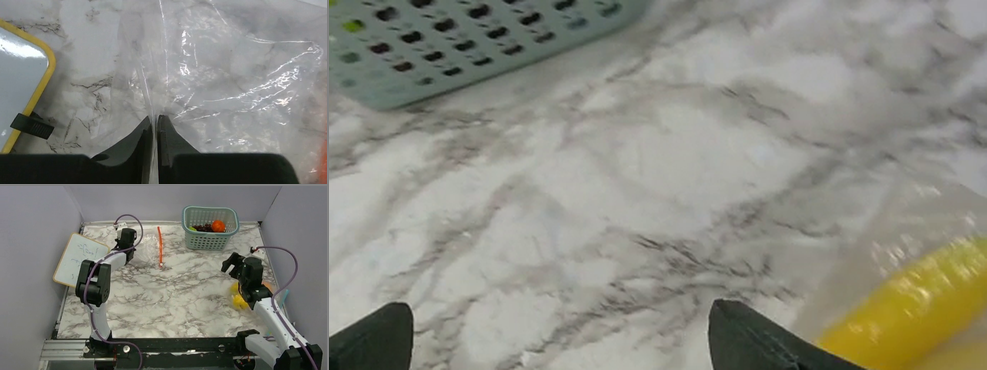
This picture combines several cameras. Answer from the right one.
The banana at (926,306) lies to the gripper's right.
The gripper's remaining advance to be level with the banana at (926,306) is 4.2 cm.
